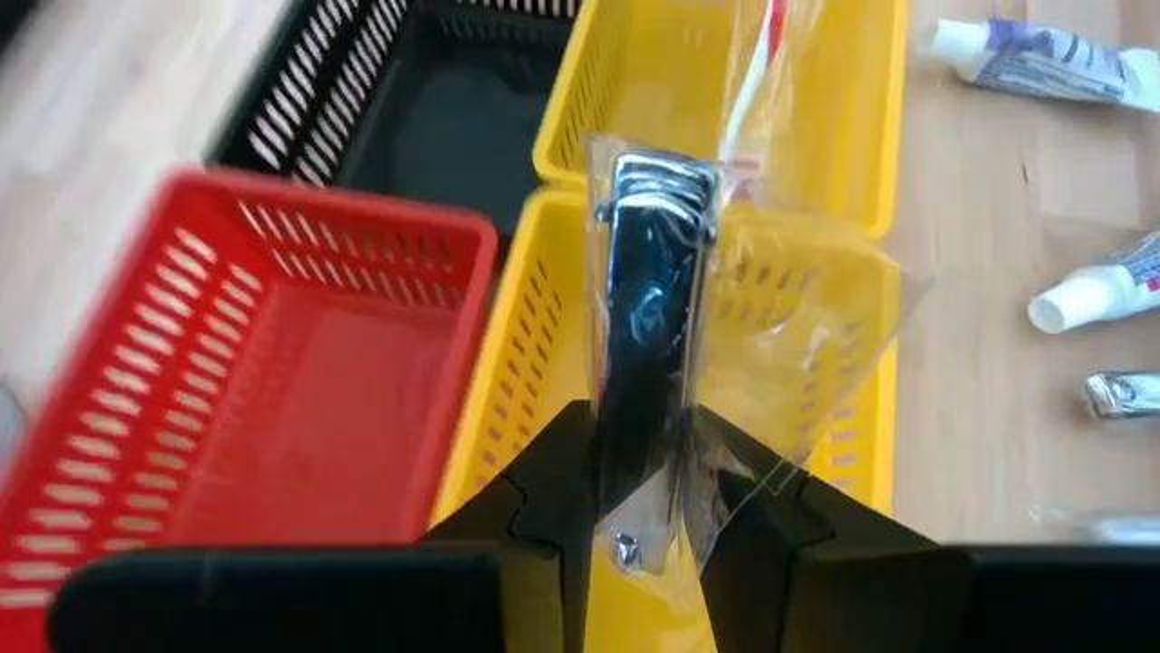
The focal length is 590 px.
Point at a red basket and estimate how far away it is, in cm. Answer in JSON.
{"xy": [247, 425], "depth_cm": 21.6}
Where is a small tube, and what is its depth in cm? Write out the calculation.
Location: (1110, 291)
Endpoints: (1090, 267), (1115, 318)
Span in the image = sqrt((1115 - 1090)^2 + (318 - 267)^2) = 57 px
True span ≈ 2.0 cm
Depth = focal length * true span / span in the image = 590 * 2.0 / 57 = 20.7 cm
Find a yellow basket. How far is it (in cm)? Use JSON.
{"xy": [642, 73], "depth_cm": 26.7}
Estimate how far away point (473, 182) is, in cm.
25.0
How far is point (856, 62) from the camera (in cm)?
22.8
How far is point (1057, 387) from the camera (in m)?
0.22
